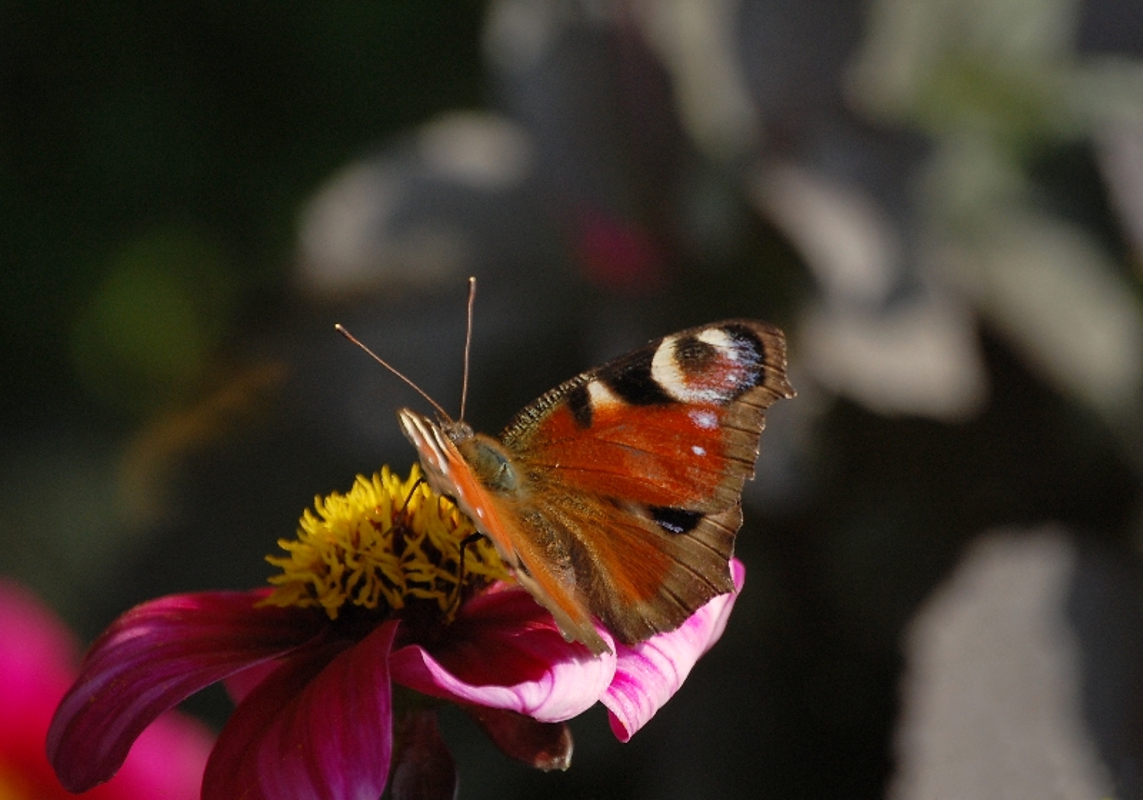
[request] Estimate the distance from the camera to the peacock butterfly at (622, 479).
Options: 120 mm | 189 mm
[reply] 189 mm
